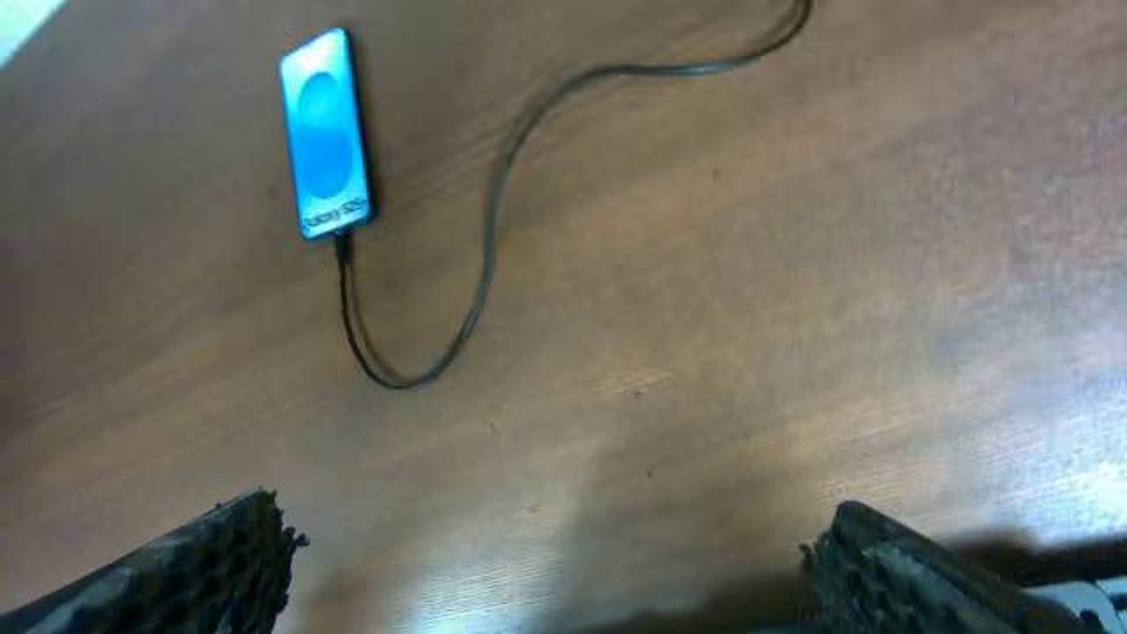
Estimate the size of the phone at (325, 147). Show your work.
Physical span ≈ 15.9 cm
Endpoints: (311, 40), (337, 231)
Apparent span = √((337 − 311)² + (231 − 40)²) = 193 px
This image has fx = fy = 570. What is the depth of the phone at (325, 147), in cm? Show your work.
Depth = focal length × physical span ÷ apparent span = 570 × 15.9 ÷ 193 = 47.0 cm
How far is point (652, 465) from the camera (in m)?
0.342
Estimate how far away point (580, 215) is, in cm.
36.5
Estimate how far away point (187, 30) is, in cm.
53.6
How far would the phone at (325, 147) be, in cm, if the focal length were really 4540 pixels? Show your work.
Depth = focal length × physical span ÷ apparent span = 4540 × 15.9 ÷ 193 = 374.0 cm
